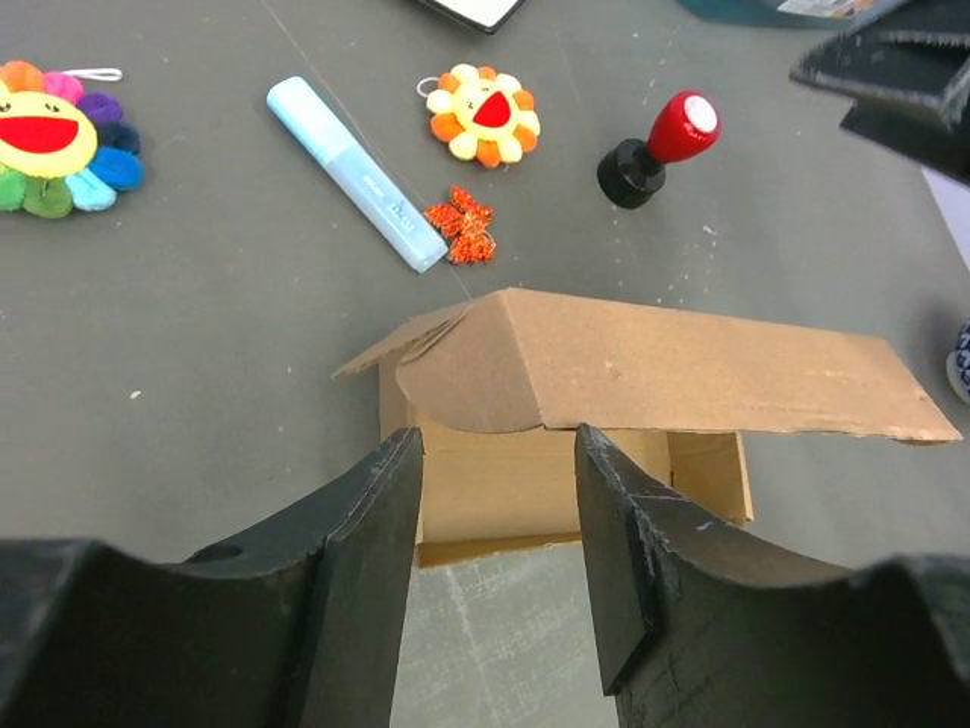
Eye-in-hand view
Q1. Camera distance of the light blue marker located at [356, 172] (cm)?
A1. 30.1 centimeters

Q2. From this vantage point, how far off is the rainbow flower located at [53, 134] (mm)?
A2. 244 millimeters

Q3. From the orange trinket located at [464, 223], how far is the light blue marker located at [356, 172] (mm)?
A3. 64 millimeters

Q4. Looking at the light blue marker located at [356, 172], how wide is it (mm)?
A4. 22 millimeters

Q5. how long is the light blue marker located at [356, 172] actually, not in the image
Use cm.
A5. 11.8 centimeters

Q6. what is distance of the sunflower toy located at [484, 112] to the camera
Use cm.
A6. 34.2 centimeters

